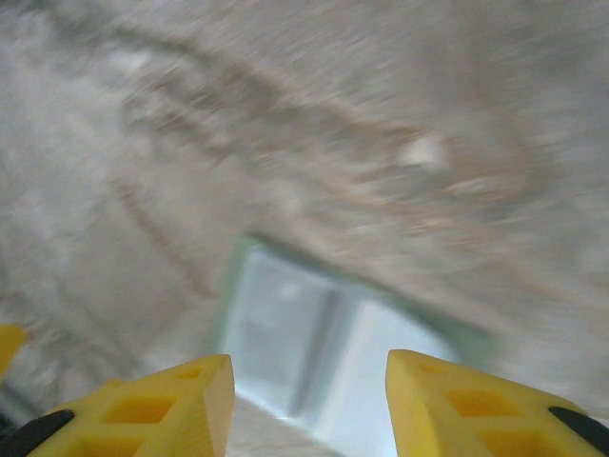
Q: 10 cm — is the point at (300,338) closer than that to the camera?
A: No
